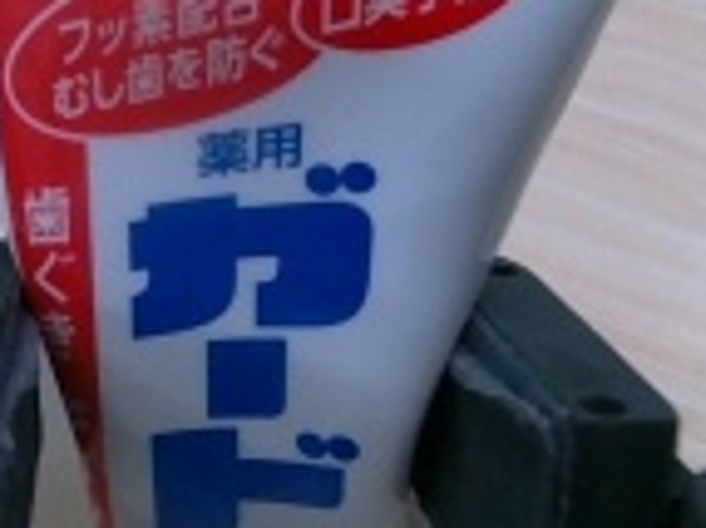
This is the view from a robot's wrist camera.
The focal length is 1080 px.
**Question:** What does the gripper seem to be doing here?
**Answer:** It seems to be gripping a tube of toothpaste between its dark jaws.

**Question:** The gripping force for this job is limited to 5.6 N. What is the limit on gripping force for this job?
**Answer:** The gripping force is limited to 5.6 N.

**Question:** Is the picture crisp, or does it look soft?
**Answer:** It looks rather soft and slightly blurry, though the large lettering is still readable.

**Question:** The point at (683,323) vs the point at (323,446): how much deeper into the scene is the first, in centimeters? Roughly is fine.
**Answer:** 19

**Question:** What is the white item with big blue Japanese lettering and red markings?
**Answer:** A tube of toothpaste

